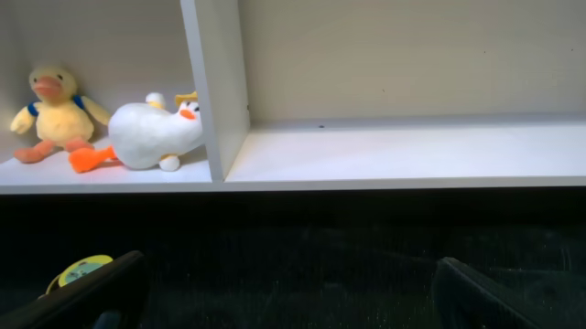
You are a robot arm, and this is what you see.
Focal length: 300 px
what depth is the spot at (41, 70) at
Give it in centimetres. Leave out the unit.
39.7

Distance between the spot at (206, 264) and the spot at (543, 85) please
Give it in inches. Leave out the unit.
21.5

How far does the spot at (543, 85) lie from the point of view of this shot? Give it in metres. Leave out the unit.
0.454

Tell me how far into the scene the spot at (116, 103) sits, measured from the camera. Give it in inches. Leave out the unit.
18.1

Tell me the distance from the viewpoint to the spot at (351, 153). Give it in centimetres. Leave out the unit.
37.5

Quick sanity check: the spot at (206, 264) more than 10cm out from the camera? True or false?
True

